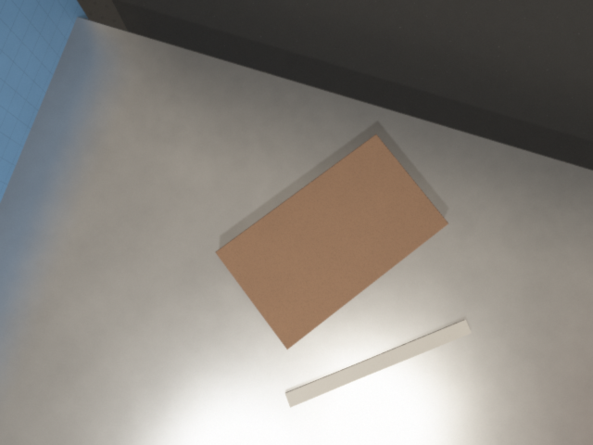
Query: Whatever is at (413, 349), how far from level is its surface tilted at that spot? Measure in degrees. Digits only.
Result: 0
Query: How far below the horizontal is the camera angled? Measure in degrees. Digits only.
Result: 80
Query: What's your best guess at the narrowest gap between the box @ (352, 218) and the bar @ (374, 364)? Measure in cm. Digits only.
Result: 3.9
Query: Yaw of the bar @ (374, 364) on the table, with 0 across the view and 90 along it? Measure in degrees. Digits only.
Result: 21
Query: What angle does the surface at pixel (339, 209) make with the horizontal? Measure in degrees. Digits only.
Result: 0
